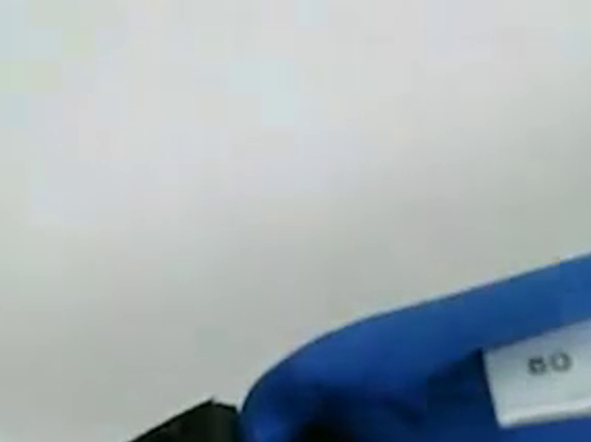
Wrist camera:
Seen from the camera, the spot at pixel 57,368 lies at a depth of 29.7 cm.
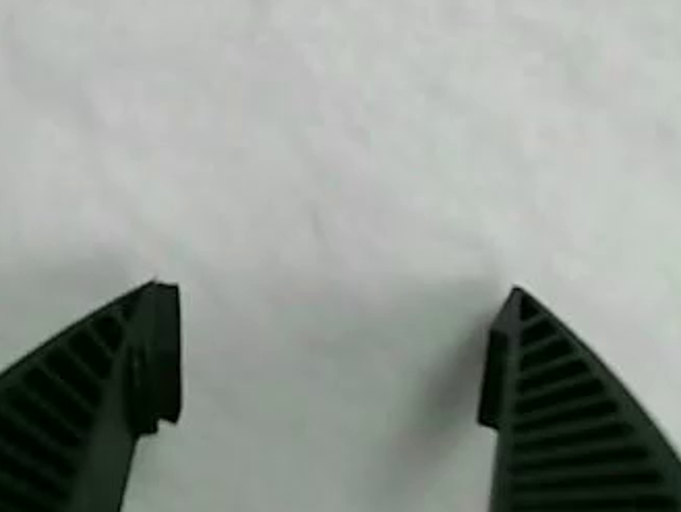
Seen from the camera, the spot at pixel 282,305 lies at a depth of 15.7 cm.
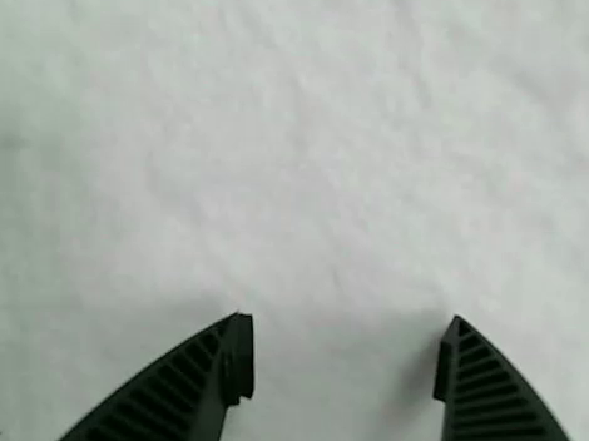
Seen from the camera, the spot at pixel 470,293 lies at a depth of 13.7 cm.
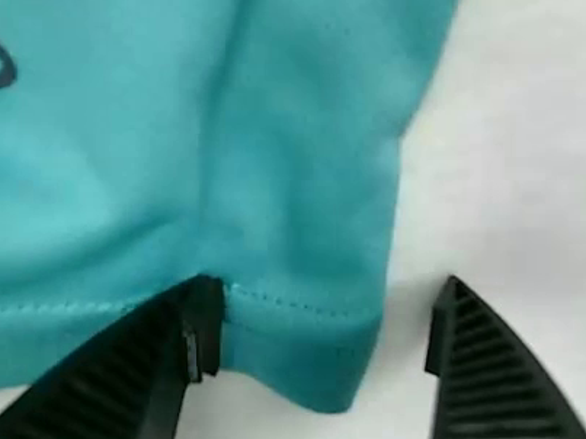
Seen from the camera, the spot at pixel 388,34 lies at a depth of 10.9 cm.
